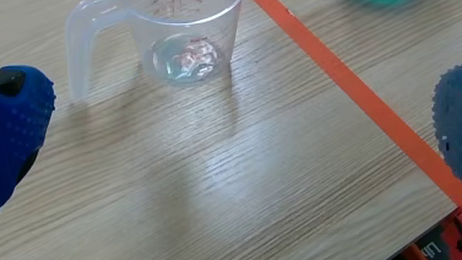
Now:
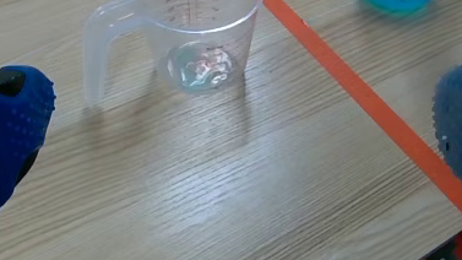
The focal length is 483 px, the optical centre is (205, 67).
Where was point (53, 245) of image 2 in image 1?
[41, 243]
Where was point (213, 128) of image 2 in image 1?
[200, 120]
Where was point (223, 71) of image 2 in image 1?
[209, 63]
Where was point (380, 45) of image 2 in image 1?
[365, 33]
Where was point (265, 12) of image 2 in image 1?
[249, 3]
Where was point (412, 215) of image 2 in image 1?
[400, 200]
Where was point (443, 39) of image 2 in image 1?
[427, 25]
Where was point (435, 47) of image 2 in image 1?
[420, 33]
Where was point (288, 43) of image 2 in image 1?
[274, 33]
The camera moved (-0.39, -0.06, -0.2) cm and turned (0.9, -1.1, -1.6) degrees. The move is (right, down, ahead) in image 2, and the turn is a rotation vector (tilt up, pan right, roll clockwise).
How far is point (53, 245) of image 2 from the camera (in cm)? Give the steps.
Same point in image 1: (41, 243)
Lens distortion: small
Without the rotation = (41, 243) rotated by (-0.9, 1.1, 1.6) degrees = (45, 246)
Shift in x = 45 - 53 = -8 px, too small to triangulate
Estimated depth ≈ 31.1 cm
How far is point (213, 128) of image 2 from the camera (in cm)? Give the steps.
Same point in image 1: (200, 120)
Lens distortion: small
Without the rotation = (200, 120) rotated by (-0.9, 1.1, 1.6) degrees = (208, 128)
Shift in x = 208 - 213 = -5 px, too small to triangulate
Estimated depth ≈ 37.2 cm
